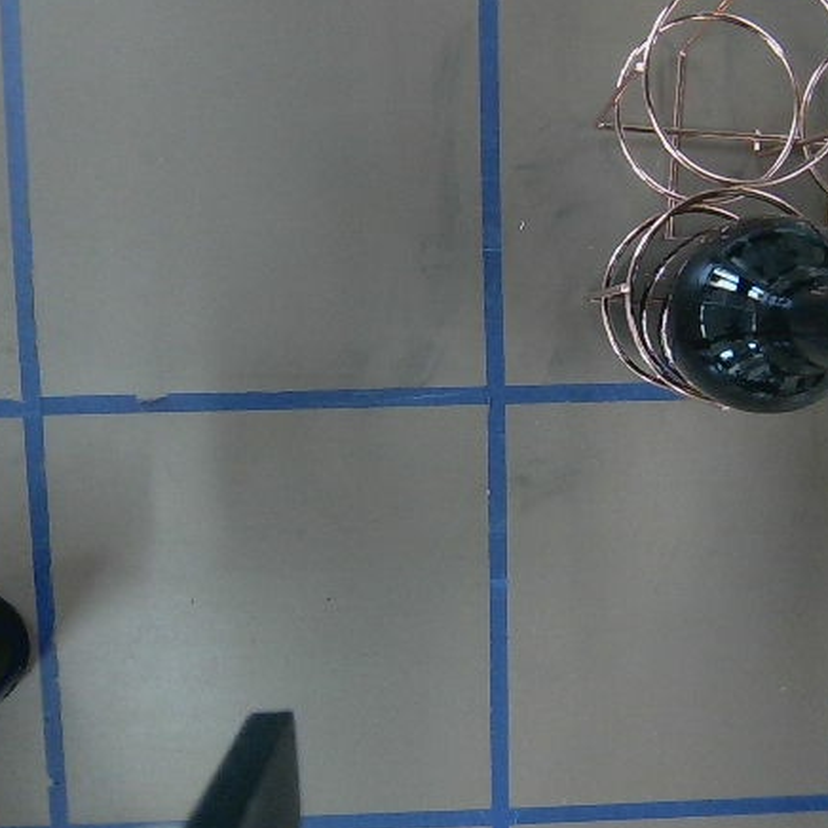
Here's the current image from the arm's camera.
<question>Quick one: lateral offset from the jaws to the basket at (794, 59)?
Options: right: 145 mm | left: 145 mm</question>
<answer>right: 145 mm</answer>
<question>How far do you have to raise or lower the gripper, in its own frame, to point straight at the basket at (794, 59)?
Options: down: 209 mm | up: 209 mm</question>
<answer>up: 209 mm</answer>
<question>Looking down the gripper's axis, how far ahead of the tips is the basket at (794, 59)?
Options: 184 mm | 322 mm | 105 mm | 564 mm</question>
<answer>322 mm</answer>
